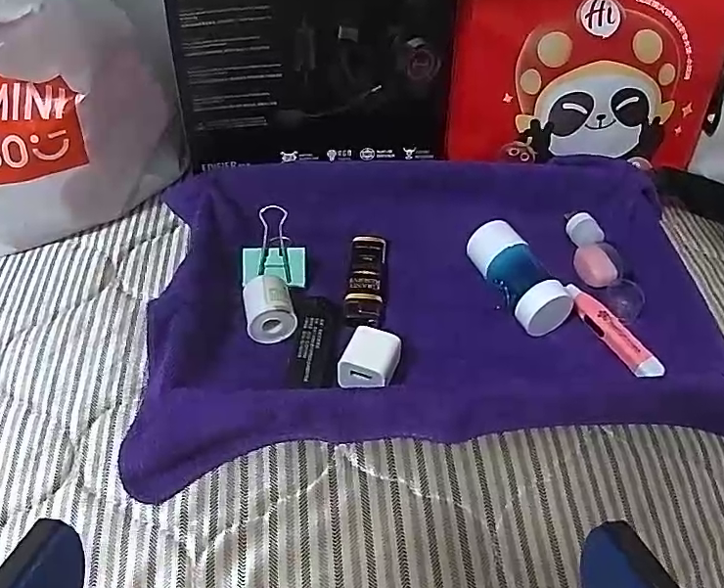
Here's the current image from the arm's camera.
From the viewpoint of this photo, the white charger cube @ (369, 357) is 323 millimeters away.
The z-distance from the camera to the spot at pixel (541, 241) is 432 millimeters.
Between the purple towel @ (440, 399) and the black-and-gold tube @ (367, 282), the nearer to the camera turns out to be the purple towel.
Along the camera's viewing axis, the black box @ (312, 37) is 407 millimeters out.
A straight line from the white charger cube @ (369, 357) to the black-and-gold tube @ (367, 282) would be 75 millimeters long.
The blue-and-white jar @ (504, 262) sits 372 millimeters from the camera.
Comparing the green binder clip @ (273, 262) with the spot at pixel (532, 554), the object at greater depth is the green binder clip @ (273, 262).
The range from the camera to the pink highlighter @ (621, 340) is 353 millimeters.
